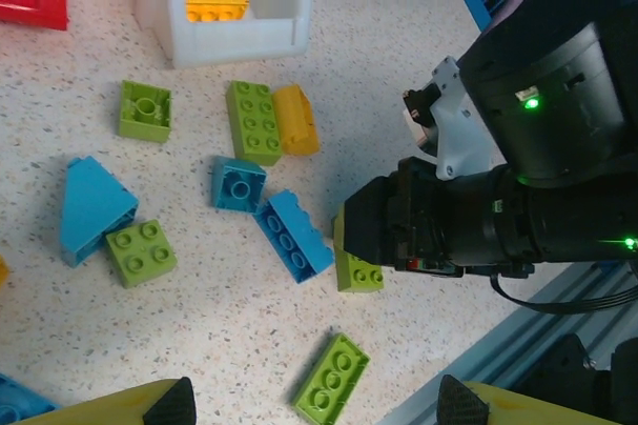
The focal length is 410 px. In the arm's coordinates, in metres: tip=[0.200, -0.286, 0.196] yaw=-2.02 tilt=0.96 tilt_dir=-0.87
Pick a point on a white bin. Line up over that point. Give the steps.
White bin: at (273, 28)
Where the gripper would land: (162, 406)
Offset right in the picture ≈ 0.036 m
Offset up in the picture ≈ 0.280 m
Picture right, in the arm's axes = (cos(yaw), sin(yaw)) = (cos(-2.02), sin(-2.02)) = (-0.434, -0.901)
Picture up, in the arm's axes = (-sin(yaw), cos(yaw)) = (0.901, -0.434)
Move = offset right × picture right + offset up × picture up = 0.036 × (-0.434, -0.901) + 0.280 × (0.901, -0.434) = (0.237, -0.154) m
Target = tip + move = (0.200, -0.286) + (0.237, -0.154) = (0.437, -0.440) m
Distance to move = √(0.237² + (-0.154)²) = 0.283 m
Lined up to begin with (within 0.02 m)? 0.283 ≥ 0.02, so no
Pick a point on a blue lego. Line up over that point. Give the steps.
Blue lego: at (283, 220)
Where the gripper would land: (162, 406)
Offset right in the picture ≈ 0.058 m
Offset up in the picture ≈ 0.123 m
Picture right, in the arm's axes = (cos(yaw), sin(yaw)) = (cos(-2.02), sin(-2.02)) = (-0.434, -0.901)
Picture up, in the arm's axes = (-sin(yaw), cos(yaw)) = (0.901, -0.434)
Move = offset right × picture right + offset up × picture up = 0.058 × (-0.434, -0.901) + 0.123 × (0.901, -0.434) = (0.086, -0.106) m
Target = tip + move = (0.200, -0.286) + (0.086, -0.106) = (0.286, -0.392) m
Distance to move = √(0.086² + (-0.106)²) = 0.136 m
Lined up to begin with (within 0.02 m)? 0.136 ≥ 0.02, so no
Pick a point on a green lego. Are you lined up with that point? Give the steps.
Green lego: at (327, 389)
Where the gripper would land: (162, 406)
Offset right in the picture ≈ 0.109 m
Offset up in the picture ≈ 0.014 m
Picture right, in the arm's axes = (cos(yaw), sin(yaw)) = (cos(-2.02), sin(-2.02)) = (-0.434, -0.901)
Picture up, in the arm's axes = (-sin(yaw), cos(yaw)) = (0.901, -0.434)
Move = offset right × picture right + offset up × picture up = 0.109 × (-0.434, -0.901) + 0.014 × (0.901, -0.434) = (-0.035, -0.104) m
Target = tip + move = (0.200, -0.286) + (-0.035, -0.104) = (0.165, -0.390) m
Distance to move = √((-0.035)² + (-0.104)²) = 0.110 m
Lined up (within 0.02 m)? 0.110 ≥ 0.02, so no
